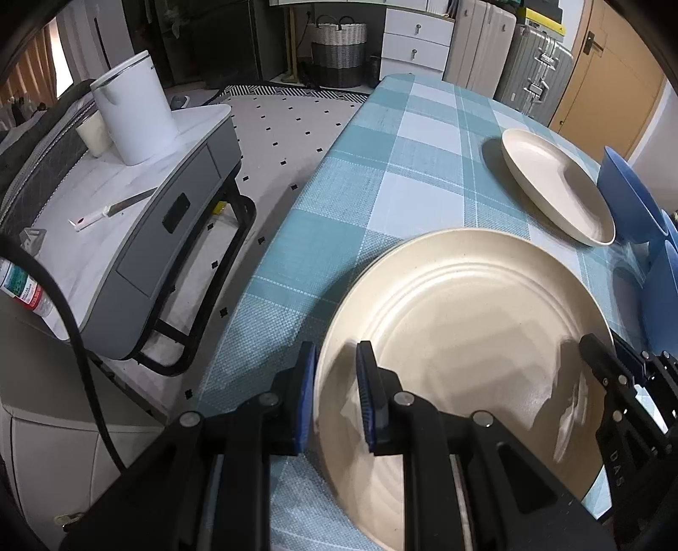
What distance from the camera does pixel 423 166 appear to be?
0.725 feet

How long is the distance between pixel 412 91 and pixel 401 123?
133 millimetres

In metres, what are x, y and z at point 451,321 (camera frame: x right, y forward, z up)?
(0.069, 0.145, -0.024)

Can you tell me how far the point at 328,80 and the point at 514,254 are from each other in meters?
1.56

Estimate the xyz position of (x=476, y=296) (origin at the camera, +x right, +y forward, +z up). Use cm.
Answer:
(9.0, 15.0, -1.0)

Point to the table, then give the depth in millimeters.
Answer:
(382,178), 210 millimeters

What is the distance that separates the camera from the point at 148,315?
37.7cm

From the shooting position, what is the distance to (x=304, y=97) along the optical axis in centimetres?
114.4

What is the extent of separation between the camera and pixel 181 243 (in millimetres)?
438

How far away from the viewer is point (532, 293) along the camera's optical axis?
0.15 m

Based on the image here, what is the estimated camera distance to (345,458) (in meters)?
0.10

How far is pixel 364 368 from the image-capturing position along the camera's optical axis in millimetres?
95

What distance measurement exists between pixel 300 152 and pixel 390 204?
32.74 inches

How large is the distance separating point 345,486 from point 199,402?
0.10 metres

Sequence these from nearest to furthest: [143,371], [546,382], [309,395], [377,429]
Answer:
[377,429] < [309,395] < [546,382] < [143,371]

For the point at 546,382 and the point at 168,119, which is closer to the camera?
the point at 546,382

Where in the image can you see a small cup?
[94,134]

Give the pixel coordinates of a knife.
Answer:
[112,210]

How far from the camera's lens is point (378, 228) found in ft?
0.61

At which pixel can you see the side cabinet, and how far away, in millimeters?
(140, 237), 329 millimeters

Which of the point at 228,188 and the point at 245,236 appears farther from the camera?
the point at 245,236
